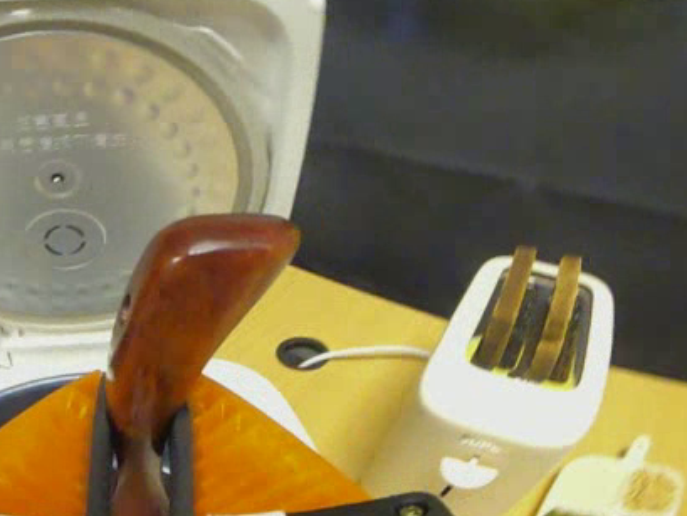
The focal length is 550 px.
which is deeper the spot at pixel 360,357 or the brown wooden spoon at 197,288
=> spot at pixel 360,357
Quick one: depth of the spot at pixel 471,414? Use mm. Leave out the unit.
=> 318
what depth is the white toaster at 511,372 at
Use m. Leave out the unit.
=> 0.356
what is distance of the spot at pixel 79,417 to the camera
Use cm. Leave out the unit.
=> 11.3
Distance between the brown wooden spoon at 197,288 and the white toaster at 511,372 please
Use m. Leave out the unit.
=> 0.312
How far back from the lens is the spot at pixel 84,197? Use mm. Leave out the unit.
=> 232
